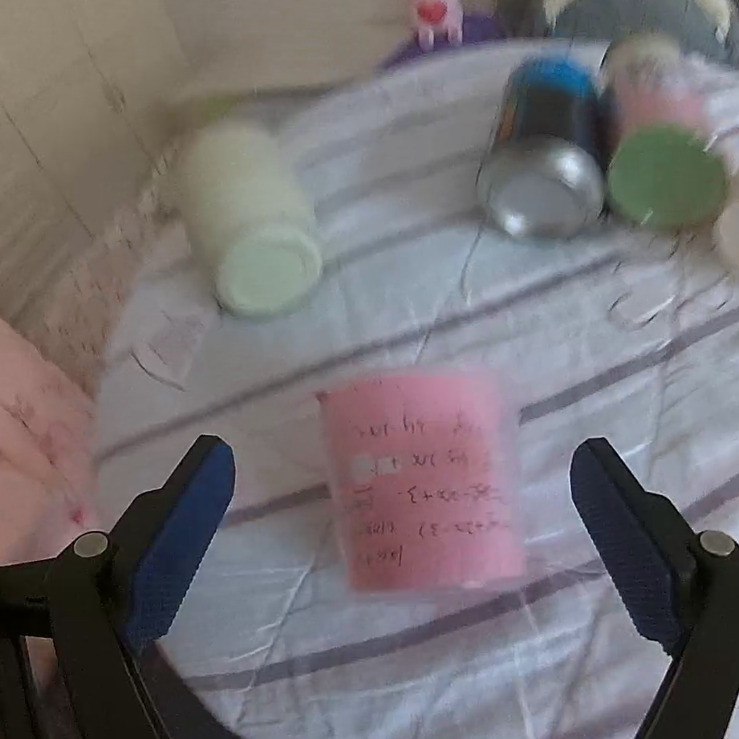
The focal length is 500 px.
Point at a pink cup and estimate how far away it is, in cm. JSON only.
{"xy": [425, 478], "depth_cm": 13.2}
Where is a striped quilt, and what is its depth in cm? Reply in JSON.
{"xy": [731, 405], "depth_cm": 16.6}
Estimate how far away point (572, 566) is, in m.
0.148
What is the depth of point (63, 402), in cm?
64.2
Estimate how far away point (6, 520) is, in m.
0.427
